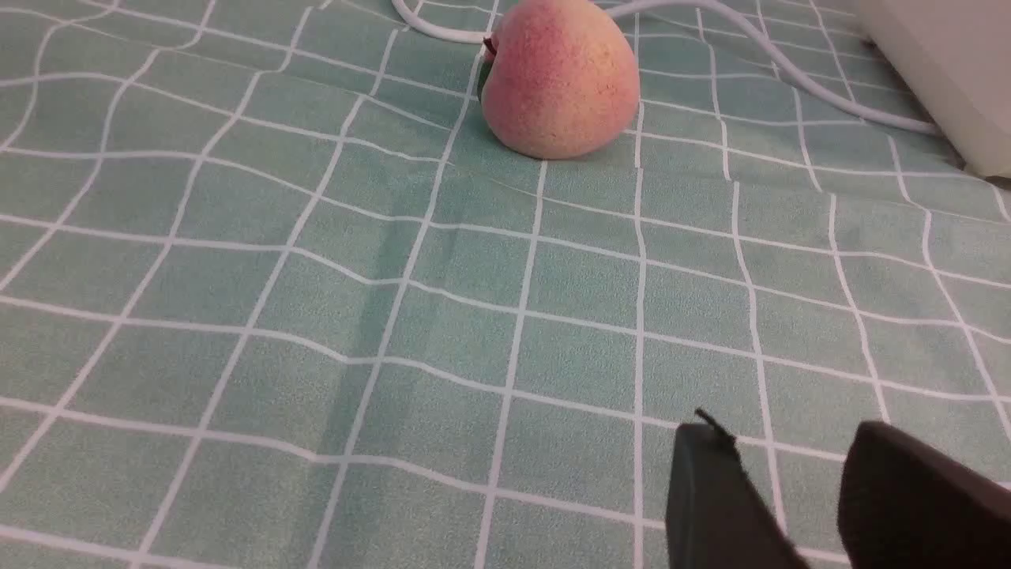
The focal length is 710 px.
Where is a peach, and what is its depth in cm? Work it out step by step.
Location: (559, 73)
Edges: (482, 79), (638, 79)
Apparent span = 638 - 482 = 156 px
Actual span: about 7.1 cm
Depth = focal length * actual span / apparent span = 710 * 7.1 / 156 = 32.3 cm
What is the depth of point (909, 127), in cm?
42.8
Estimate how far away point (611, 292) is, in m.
0.285
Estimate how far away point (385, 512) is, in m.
0.203
